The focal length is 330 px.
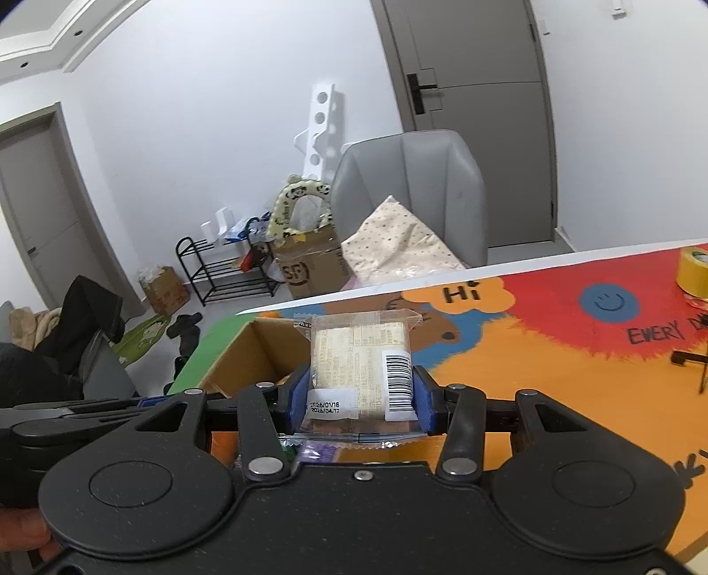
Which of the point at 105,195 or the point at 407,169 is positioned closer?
the point at 407,169

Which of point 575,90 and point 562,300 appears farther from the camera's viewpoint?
point 575,90

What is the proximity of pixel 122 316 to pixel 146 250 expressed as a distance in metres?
0.69

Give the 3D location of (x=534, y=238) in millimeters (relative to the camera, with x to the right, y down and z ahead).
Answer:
(1104, -347, 1914)

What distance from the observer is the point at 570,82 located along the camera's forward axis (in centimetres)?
111.7

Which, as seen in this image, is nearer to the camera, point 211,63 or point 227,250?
point 211,63

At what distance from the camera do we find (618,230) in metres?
1.08

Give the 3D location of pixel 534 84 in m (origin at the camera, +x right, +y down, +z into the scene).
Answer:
(0.952, -1.156, 1.390)

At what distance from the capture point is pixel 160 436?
5.9 centimetres

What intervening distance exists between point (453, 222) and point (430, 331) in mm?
614

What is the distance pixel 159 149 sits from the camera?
1789 mm

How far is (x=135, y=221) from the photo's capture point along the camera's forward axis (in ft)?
6.94

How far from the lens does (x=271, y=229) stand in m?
1.67

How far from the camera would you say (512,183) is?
5.726 feet

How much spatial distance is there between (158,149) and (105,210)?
787mm

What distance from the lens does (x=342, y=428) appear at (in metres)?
0.12

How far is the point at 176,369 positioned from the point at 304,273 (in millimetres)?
906

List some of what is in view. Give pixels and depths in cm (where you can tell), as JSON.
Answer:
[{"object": "black wire stand", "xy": [690, 358]}, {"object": "clear-wrapped cake packet", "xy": [359, 354]}, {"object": "box", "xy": [247, 354], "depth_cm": 33.2}]
